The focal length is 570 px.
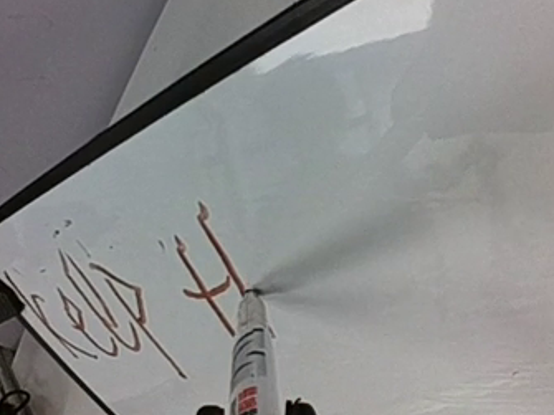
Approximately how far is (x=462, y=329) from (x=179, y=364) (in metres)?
0.118

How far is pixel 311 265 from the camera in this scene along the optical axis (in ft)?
0.518

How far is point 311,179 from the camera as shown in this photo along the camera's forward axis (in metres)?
0.139

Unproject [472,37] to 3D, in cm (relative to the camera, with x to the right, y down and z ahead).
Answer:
(3.8, -3.2, 10.3)

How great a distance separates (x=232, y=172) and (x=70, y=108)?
549 millimetres

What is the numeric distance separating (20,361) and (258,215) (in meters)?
0.597

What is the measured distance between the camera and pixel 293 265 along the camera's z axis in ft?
0.526

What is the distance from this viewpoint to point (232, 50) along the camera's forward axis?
126 millimetres

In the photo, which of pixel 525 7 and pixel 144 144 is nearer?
pixel 525 7

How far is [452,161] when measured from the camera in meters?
0.121

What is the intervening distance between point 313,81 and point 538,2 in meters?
0.051

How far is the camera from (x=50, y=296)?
0.238 metres

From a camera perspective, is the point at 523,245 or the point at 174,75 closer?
the point at 523,245

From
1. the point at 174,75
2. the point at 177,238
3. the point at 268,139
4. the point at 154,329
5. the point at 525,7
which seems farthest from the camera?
the point at 174,75

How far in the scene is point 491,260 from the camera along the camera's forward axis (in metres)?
0.132

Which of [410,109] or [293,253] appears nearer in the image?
[410,109]

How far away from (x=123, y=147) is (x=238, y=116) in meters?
0.043

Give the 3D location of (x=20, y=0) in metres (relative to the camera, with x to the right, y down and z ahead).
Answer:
(-0.288, -0.226, 0.564)

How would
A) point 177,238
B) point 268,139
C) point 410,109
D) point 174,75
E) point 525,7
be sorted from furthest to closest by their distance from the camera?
point 174,75, point 177,238, point 268,139, point 410,109, point 525,7

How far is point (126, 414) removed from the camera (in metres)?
0.281

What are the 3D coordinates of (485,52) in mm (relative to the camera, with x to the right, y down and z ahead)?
(41, -29, 103)

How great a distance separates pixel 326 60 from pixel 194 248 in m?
0.080

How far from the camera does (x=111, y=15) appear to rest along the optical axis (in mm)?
633
